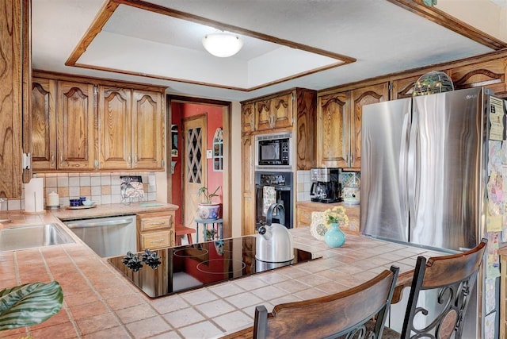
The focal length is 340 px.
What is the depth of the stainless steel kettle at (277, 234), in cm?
161.1
